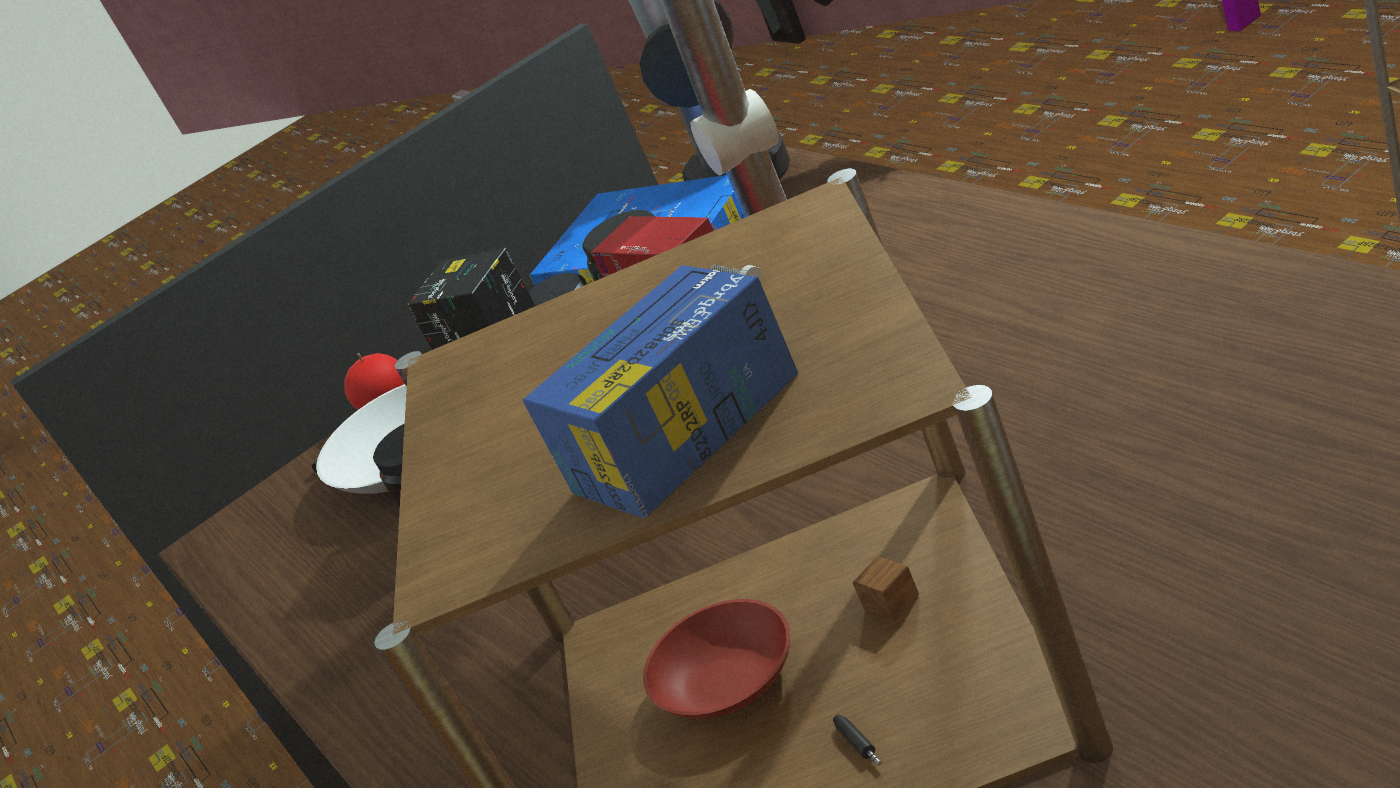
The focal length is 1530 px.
### Range to the block located at (886,588)?
1.081 meters.

### Range to the bowl located at (717,659)?
1.126 meters.

### Range to point (799,727)?
1.044 meters.

### Range to the box located at (662,388)?
0.819 meters.

### Range to the plug located at (855,738)?
1.003 meters.

### Range to point (330,96)?
5.836 meters.

